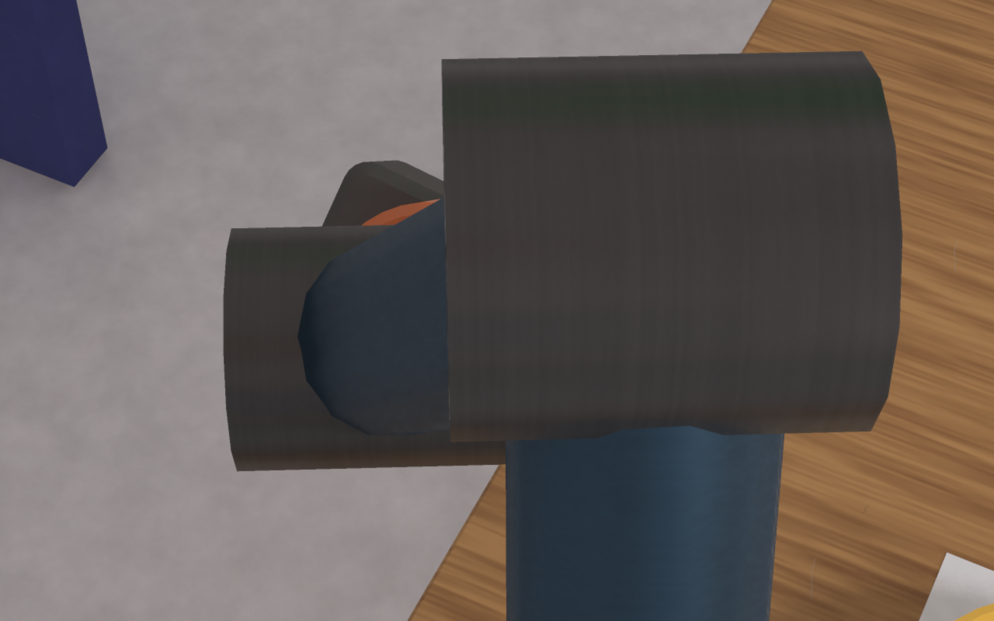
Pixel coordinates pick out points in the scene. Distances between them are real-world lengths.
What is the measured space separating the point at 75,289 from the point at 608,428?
184.9 cm

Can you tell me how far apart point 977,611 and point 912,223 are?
0.229 metres

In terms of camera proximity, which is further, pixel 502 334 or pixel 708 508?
pixel 708 508

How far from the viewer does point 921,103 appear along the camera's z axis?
0.934 metres

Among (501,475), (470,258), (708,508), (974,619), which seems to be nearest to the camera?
(470,258)

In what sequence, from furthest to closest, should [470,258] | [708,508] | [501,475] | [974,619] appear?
[501,475], [974,619], [708,508], [470,258]

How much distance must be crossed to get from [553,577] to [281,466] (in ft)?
0.511

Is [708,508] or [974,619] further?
[974,619]

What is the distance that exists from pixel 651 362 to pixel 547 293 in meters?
0.018

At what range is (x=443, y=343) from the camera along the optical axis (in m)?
0.330

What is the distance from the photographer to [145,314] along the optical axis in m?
2.050

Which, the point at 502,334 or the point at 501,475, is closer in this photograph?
the point at 502,334

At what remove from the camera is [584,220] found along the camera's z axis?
264 mm

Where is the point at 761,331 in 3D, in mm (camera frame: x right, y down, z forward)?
(36, 3, 267)

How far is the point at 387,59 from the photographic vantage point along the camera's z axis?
90.44 inches

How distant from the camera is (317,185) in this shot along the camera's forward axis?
216.9 cm

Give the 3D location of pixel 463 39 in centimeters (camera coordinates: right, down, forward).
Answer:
(-3.9, -32.2, 231.9)

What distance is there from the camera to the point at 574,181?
0.869 feet

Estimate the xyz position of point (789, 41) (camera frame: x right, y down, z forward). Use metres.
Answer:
(0.144, -0.133, 0.960)

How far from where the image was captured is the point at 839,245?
264 millimetres

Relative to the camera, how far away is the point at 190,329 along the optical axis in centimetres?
203.8

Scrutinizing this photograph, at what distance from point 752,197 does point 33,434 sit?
5.789 feet

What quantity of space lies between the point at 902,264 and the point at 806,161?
0.619 meters
